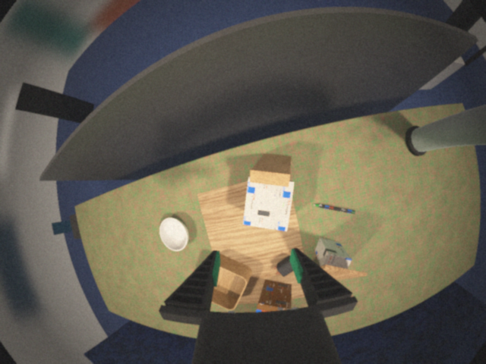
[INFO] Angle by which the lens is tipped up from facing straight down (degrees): 14 degrees
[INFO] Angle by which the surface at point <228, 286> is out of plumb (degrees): 90 degrees
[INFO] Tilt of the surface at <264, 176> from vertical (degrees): 71 degrees
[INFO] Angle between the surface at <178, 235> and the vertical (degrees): 89 degrees
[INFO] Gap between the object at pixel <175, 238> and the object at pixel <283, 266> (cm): 26cm
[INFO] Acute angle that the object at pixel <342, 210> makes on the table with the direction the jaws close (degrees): 11 degrees
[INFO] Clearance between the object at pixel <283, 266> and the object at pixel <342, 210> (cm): 15cm
